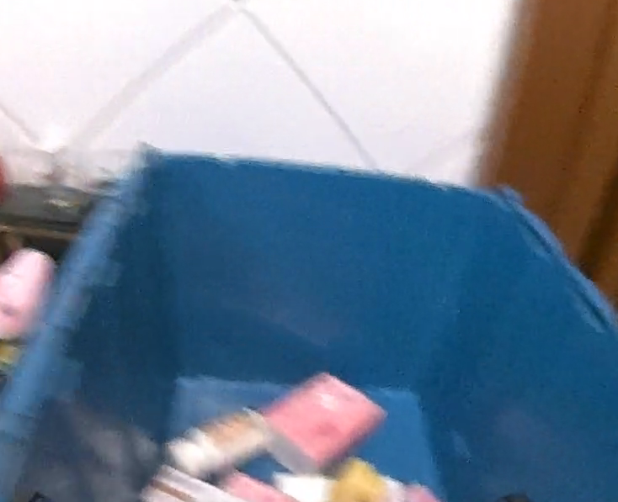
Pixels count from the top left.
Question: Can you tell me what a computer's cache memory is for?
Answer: It keeps frequently used data close at hand so the processor can get to it quickly.

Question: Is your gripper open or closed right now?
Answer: I can't tell, because too little of my gripper is visible in this view.

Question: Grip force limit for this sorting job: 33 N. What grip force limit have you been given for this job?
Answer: 33 N

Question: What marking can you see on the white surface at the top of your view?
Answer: Thin grey crossing diagonal lines

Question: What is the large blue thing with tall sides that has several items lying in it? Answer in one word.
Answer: Bin

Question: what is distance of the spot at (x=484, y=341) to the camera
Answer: 21.0 inches

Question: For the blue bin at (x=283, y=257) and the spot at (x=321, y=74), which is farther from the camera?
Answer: the spot at (x=321, y=74)

